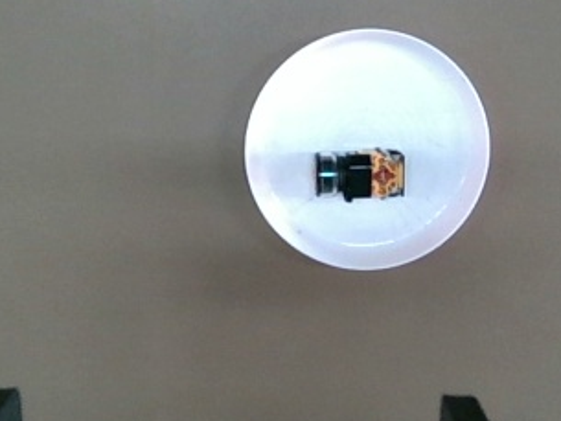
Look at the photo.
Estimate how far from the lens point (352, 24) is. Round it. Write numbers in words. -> fifty-three centimetres
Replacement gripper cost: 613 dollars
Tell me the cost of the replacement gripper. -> The replacement gripper costs 613 dollars.
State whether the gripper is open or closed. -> The gripper is open, with its two dark fingertips far apart.
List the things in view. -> White plate, black and orange patterned object, gripper fingertips
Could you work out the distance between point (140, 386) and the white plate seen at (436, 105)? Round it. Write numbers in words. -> thirty-three centimetres
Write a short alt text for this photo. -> A small black and orange patterned object lies on a round white plate on a brownish-grey surface.
